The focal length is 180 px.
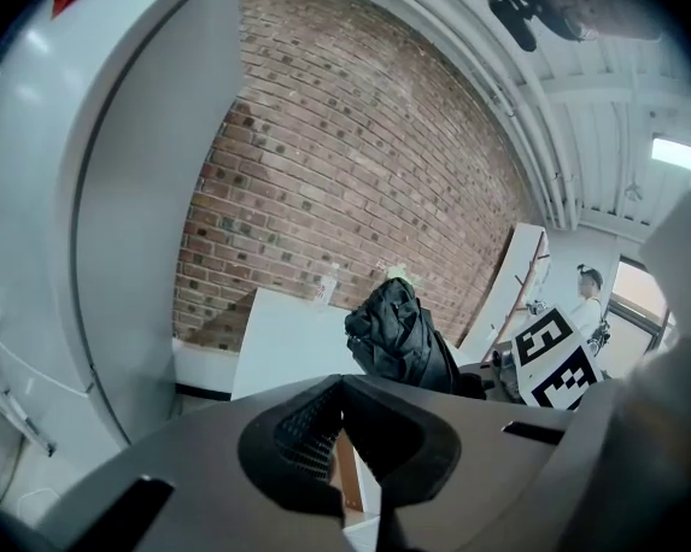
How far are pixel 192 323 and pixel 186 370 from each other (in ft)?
0.927

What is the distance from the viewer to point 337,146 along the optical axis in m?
0.687

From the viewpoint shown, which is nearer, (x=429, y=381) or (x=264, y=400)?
(x=264, y=400)

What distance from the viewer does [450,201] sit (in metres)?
0.997

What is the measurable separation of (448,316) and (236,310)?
1443mm

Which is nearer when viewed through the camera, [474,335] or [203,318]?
[203,318]

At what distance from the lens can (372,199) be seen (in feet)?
2.683

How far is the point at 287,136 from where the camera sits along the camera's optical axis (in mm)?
607

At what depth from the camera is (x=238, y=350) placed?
31.21 inches

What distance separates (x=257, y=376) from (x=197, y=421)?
335 mm

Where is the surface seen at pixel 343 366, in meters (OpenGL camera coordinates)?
(-0.005, -0.255, -0.477)

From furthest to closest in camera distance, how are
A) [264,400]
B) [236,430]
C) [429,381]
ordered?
[429,381], [264,400], [236,430]

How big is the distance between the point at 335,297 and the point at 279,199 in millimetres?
518

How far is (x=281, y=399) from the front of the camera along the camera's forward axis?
0.071m

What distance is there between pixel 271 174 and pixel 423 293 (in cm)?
106.8

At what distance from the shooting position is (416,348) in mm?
130

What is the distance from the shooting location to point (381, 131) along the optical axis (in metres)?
0.729

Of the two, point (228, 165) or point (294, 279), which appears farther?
point (294, 279)

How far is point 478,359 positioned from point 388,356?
62.56 inches

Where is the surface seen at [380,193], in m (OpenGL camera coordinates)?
(0.166, 0.392, -0.823)

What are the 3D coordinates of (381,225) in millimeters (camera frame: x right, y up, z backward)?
(178, 246, -878)

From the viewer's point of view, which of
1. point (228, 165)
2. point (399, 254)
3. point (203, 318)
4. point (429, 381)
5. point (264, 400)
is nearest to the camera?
point (264, 400)

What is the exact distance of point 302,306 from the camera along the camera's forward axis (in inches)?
29.72
